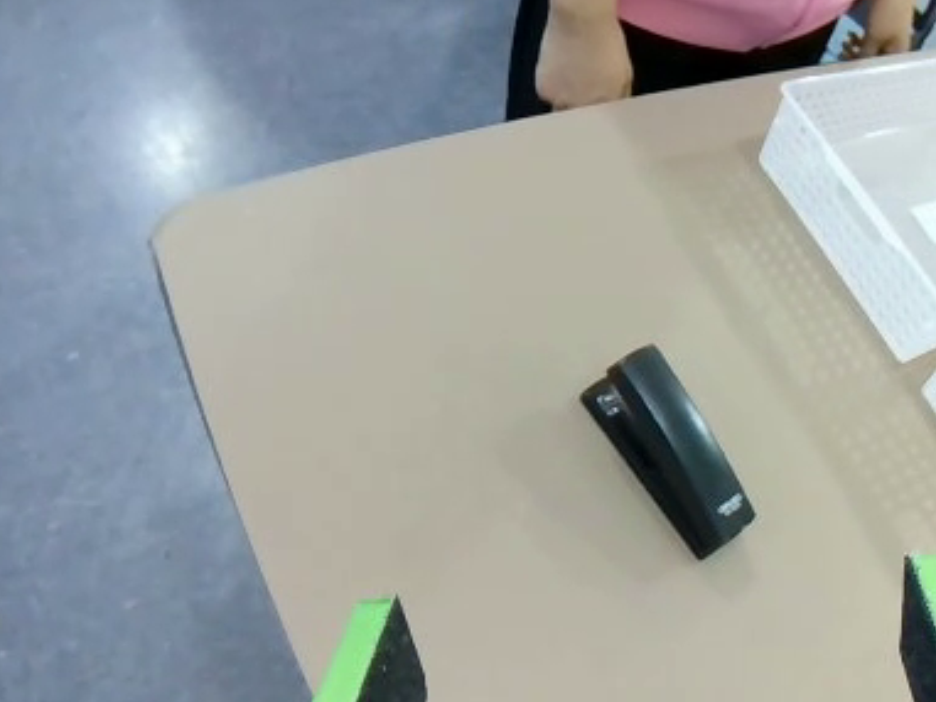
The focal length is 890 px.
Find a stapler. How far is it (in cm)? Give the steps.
Pixel: (669, 452)
Endpoints: (612, 365), (736, 535)
Size in the image = √((736 - 612)² + (535 - 365)²) = 210 px
Actual size ≈ 11.4 cm
Distance from the camera = focal length · actual size / size in the image = 890 · 11.4 / 210 = 48.3 cm
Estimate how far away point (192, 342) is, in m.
0.474
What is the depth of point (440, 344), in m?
0.516
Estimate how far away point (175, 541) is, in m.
1.245
